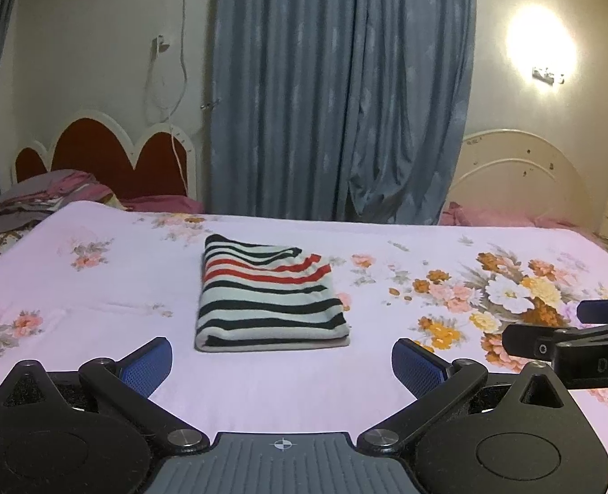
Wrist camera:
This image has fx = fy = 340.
Let me check the distance from the red heart-shaped headboard at [104, 152] to the pink floral bedsheet at [81, 309]. In cm, please. No need to be exact. Just the number.
Answer:
159
Work out how far the pink floral bedsheet at [81, 309] is from the camera's viewpoint. In cm, please. No need to be exact. Just the number.
Answer:
45
Check if the red heart-shaped headboard at [104, 152] is closer to camera than the small striped garment at [270, 298]. Return a boolean.
Answer:
False
please estimate depth for the cream headboard at [521, 174]
In cm, please. No need to be exact. Just the number.
Answer:
185
I want the one farther from the camera, the surface at [555, 215] or the surface at [181, 269].
Answer:
surface at [555, 215]
Along the viewing direction, how far away is the surface at [334, 82], in cm? No need to be exact. Just the number.
Answer:
164
What's the z-distance of the surface at [231, 61] from the camera, in cm? No need to be exact. Just the number.
Answer:
157
The cream headboard at [521, 174] to the small striped garment at [270, 298], how far, in cm? No need to be exact. Just the number.
Answer:
209
